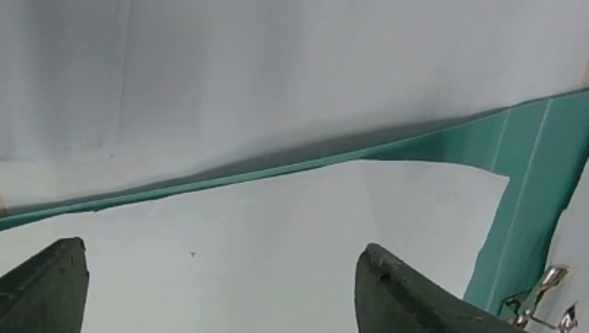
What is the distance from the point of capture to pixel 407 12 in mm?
197

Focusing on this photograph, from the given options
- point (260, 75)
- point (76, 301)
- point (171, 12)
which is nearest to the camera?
point (76, 301)

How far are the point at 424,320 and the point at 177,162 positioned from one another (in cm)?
10.6

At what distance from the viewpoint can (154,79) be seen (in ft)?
0.56

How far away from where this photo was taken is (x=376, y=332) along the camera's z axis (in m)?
0.13

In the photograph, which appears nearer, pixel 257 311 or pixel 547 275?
pixel 257 311

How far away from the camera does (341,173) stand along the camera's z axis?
0.22 metres

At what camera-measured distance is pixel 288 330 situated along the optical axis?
0.25m

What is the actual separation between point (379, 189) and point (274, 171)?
43mm

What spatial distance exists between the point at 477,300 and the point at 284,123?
0.494ft

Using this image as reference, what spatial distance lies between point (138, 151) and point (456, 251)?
0.483 ft

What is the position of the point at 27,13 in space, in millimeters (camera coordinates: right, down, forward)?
(-65, -37, 146)

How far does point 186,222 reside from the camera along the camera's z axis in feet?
0.65

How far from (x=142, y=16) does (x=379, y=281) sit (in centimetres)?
8.9

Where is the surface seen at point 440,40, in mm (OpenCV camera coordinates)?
(46, -40, 209)

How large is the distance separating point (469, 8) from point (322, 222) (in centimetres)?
8.5

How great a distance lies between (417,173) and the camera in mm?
231

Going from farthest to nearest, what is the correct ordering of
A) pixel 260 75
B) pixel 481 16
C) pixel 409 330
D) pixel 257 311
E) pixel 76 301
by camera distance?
pixel 257 311 > pixel 481 16 > pixel 260 75 > pixel 76 301 > pixel 409 330

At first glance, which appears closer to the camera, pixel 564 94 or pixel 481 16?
pixel 481 16

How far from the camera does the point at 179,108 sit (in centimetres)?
17.9

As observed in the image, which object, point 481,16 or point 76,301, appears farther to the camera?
point 481,16

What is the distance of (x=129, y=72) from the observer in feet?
0.55

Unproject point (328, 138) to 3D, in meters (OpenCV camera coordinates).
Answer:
(0.010, -0.009, 0.209)
